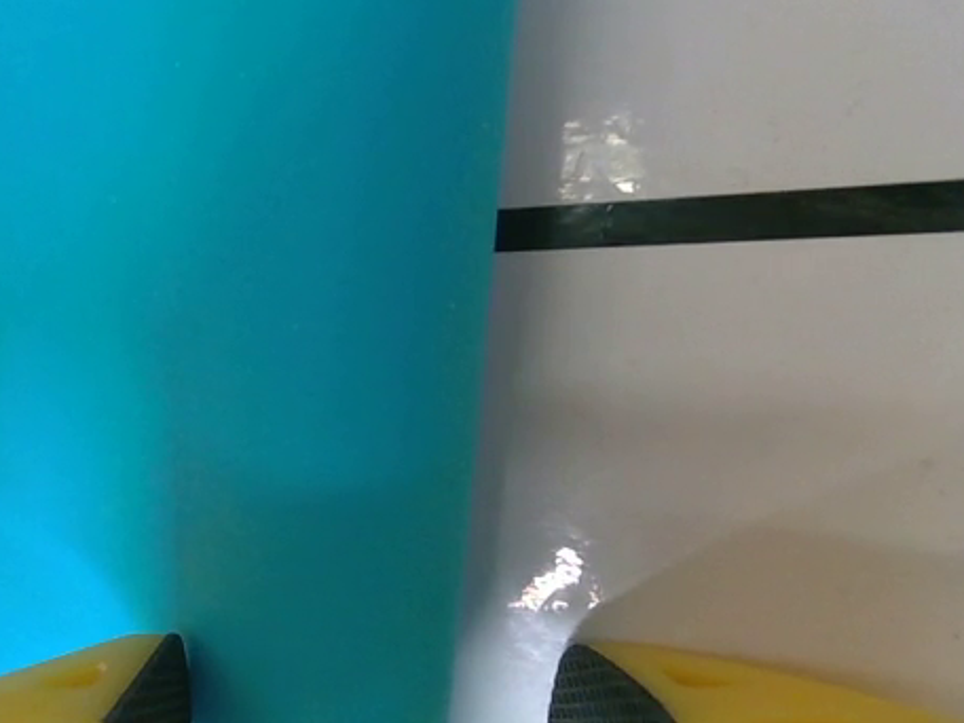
[request] How far in the gripper's pointing direction does the teal-blue paper sheet at 184,89 lie beyond the fingertips?
[reply] About 1.5 cm
[request] Which way is the teal-blue paper sheet at 184,89 from the gripper, left or right?
[reply] Left
